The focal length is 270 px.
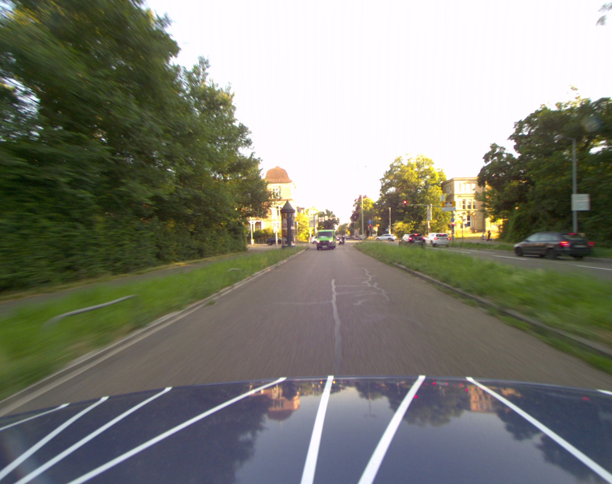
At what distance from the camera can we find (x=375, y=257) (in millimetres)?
17934

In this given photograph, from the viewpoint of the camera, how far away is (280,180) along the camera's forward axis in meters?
67.4

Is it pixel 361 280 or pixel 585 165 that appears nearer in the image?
pixel 361 280

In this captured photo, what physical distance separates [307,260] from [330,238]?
42.4 ft

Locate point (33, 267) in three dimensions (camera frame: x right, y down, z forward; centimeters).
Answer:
(-744, 71, 824)

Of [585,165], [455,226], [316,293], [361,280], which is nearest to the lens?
[316,293]

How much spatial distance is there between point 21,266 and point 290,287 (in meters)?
7.15

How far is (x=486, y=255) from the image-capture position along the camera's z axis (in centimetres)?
1817

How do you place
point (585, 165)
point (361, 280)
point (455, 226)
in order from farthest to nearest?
point (455, 226) → point (585, 165) → point (361, 280)

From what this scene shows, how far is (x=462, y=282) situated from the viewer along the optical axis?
24.5ft

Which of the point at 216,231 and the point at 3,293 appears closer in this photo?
the point at 3,293

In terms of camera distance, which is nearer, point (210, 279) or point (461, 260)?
point (210, 279)

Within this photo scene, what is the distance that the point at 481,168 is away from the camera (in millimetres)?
25390

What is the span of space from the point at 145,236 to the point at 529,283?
548 inches

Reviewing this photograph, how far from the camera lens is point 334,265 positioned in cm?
1508

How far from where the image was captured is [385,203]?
251 ft

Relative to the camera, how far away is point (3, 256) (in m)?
7.51

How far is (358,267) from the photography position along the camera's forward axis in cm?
1361

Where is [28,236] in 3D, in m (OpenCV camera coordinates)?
(-7.49, -0.15, 8.16)

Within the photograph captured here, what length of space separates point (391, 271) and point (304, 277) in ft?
13.0

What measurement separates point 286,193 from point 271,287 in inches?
2359

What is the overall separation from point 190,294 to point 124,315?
1.82 m

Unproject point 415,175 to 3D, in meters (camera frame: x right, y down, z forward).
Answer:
(30.48, -18.13, 71.36)
